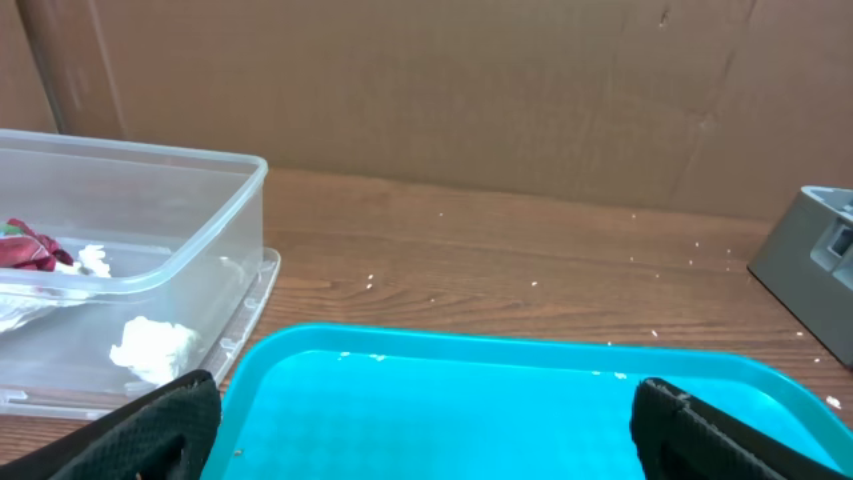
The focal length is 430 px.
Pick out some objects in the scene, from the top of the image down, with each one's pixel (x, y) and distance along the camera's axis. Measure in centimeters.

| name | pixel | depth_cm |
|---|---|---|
| brown cardboard sheet | [721, 107] | 55.1 |
| clear plastic container | [180, 231] | 40.7 |
| dark red cloth | [25, 250] | 29.7 |
| gray plastic box | [805, 262] | 42.7 |
| white crumpled tissue | [155, 352] | 24.9 |
| blue plastic tray | [316, 400] | 28.3 |

